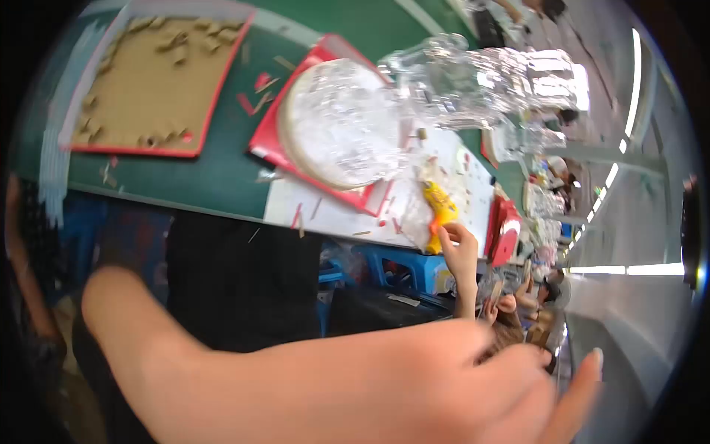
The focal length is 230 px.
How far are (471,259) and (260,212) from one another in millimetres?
383

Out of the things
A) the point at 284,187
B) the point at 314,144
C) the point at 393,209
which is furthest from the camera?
the point at 393,209

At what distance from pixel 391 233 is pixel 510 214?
2.353ft

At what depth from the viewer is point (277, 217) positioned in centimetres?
31.5

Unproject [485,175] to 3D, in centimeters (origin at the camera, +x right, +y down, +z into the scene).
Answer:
(49.8, -18.3, 75.3)

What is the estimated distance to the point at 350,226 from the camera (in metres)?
0.41

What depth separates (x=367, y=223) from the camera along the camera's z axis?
0.43 meters

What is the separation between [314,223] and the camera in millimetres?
356

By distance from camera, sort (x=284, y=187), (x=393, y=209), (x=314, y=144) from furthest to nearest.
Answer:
(x=393, y=209), (x=284, y=187), (x=314, y=144)

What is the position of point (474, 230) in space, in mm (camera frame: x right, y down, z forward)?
(424, 28, 729)

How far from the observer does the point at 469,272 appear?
39.1 cm

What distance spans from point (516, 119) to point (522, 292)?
1.87 metres

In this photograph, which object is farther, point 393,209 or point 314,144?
point 393,209

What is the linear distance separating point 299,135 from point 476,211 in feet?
2.21

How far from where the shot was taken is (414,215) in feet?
1.63

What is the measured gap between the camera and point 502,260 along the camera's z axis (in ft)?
3.01

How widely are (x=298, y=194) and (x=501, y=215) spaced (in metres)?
0.84

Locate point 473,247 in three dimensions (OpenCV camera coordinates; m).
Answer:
(0.233, 0.048, 0.403)

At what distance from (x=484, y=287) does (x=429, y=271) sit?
0.36 meters

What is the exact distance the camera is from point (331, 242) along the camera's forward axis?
3.871 ft

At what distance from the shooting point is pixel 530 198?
1281 mm
